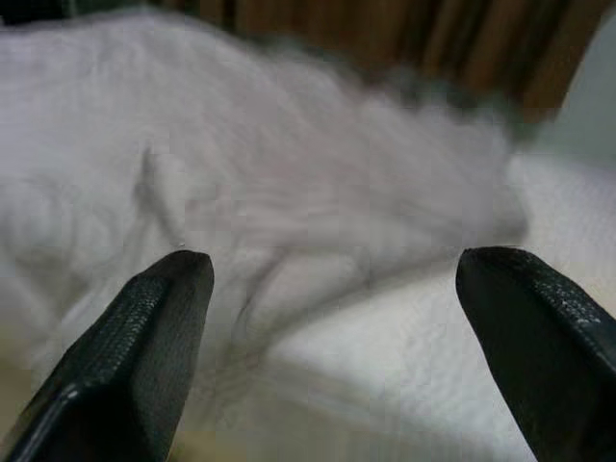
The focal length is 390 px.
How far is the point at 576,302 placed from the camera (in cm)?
6.8

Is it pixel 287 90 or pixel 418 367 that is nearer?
pixel 418 367

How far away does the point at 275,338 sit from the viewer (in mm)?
430

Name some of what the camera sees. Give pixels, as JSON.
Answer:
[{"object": "blanket", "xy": [289, 173]}]

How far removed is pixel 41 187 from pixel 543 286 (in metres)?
0.606

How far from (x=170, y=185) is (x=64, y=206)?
0.492 ft

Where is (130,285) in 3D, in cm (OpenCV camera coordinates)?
(-3.5, 1.1, 7.6)

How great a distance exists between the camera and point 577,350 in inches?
2.40

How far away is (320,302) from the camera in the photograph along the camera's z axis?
447 millimetres

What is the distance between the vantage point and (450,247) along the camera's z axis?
0.569 metres

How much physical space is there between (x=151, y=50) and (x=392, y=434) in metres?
1.073

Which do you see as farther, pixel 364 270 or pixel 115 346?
pixel 364 270

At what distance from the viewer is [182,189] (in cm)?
48.4

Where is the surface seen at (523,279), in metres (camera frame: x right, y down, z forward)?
(0.042, 0.009, 0.076)

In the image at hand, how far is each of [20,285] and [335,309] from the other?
383mm

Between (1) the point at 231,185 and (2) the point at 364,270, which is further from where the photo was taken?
(1) the point at 231,185

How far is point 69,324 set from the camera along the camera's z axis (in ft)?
1.251

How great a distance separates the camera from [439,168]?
827 mm
